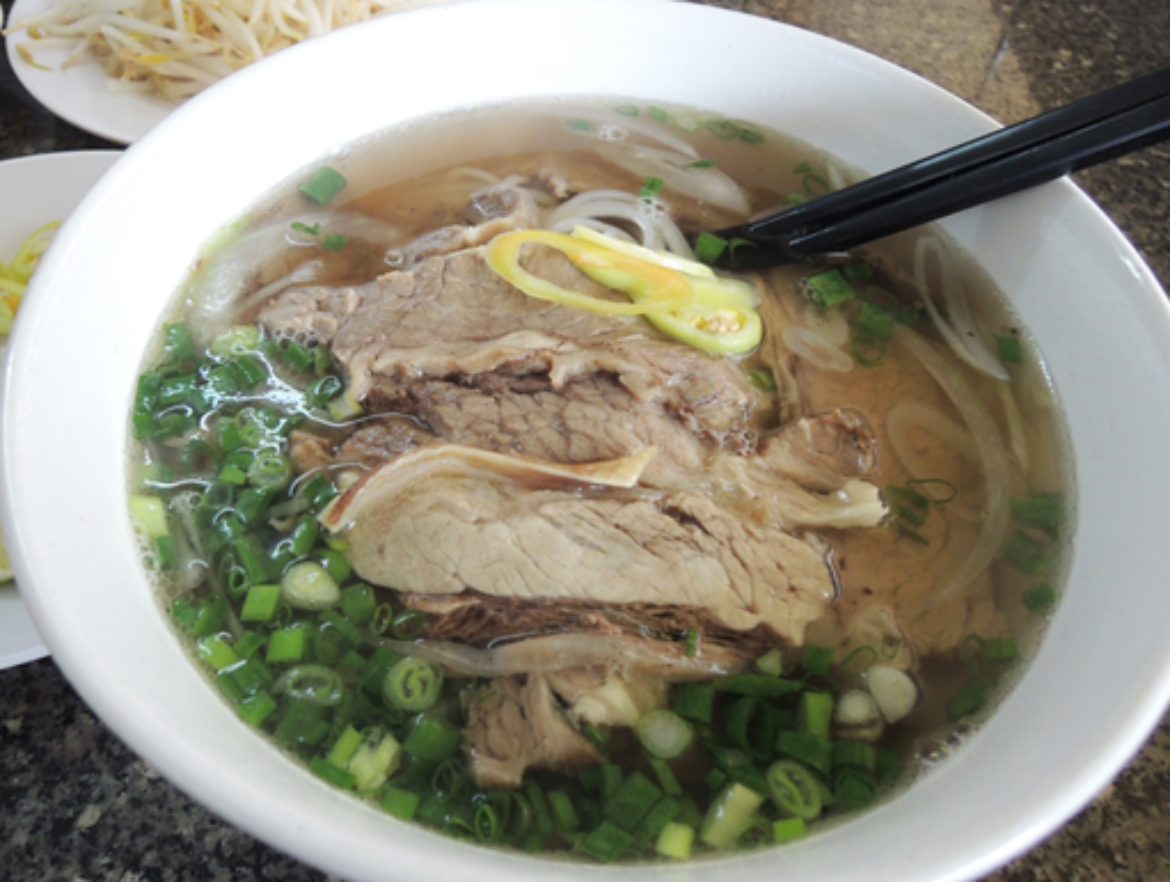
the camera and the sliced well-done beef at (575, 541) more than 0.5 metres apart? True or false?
False.
